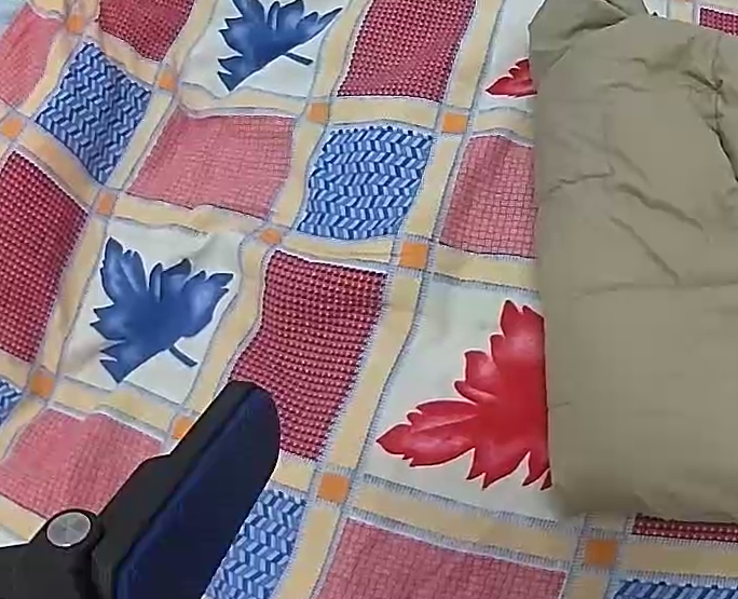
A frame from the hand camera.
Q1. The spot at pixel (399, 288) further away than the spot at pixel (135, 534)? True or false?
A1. True.

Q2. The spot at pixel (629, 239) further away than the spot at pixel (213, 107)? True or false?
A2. False.

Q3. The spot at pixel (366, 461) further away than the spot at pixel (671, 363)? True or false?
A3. True.

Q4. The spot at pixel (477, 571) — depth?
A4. 39.6 cm.

